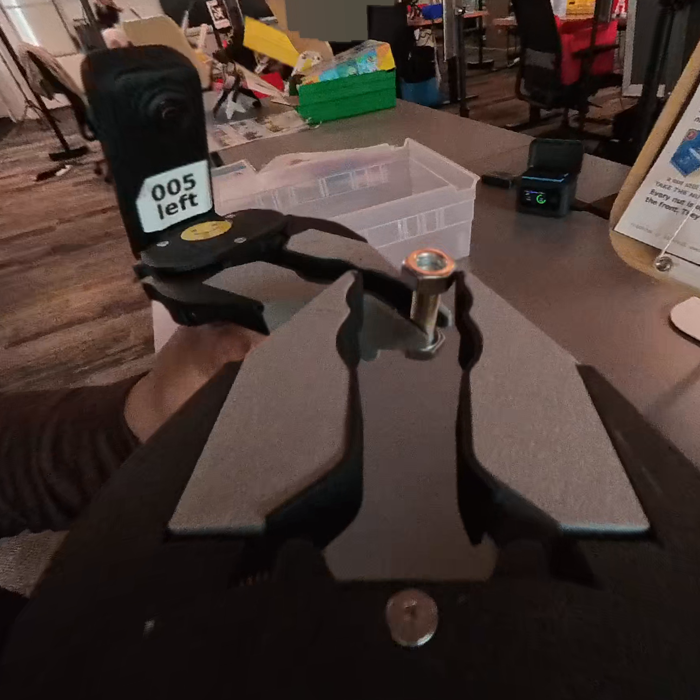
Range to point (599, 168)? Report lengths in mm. Somewhere near 665 millimeters.
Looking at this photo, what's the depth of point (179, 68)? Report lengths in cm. Looks like 19 centimeters.
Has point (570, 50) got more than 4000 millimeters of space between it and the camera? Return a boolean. false
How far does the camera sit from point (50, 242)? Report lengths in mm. Around 3087 millimeters.
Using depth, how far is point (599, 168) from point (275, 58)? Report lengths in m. Around 1.51 meters, point to point.
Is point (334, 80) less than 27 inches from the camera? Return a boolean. false
